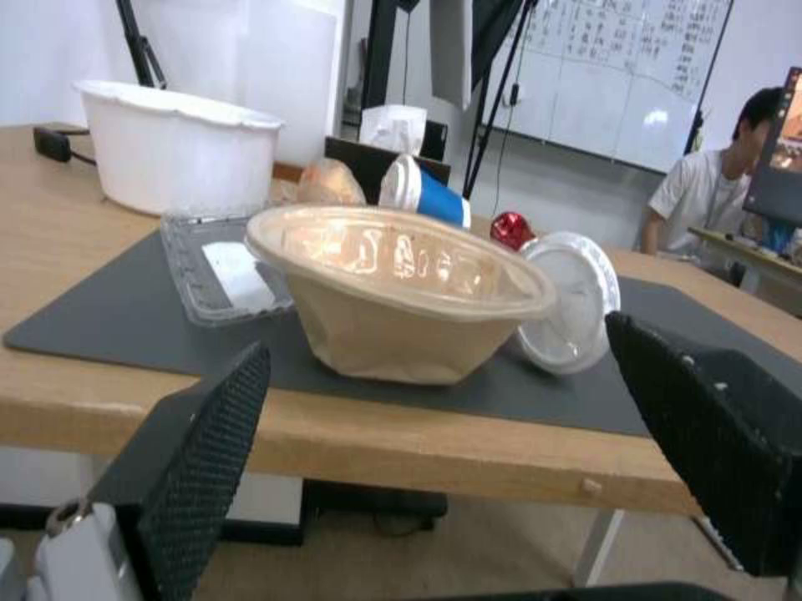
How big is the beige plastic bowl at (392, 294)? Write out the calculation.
True size ≈ 14.3 cm
Opposite edges: (289, 282), (545, 313)
Size in pixels = sqrt((545 - 289)^2 + (313 - 282)^2) = 258 px
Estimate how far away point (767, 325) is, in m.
0.575
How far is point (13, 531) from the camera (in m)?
0.904
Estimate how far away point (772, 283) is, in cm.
130.3
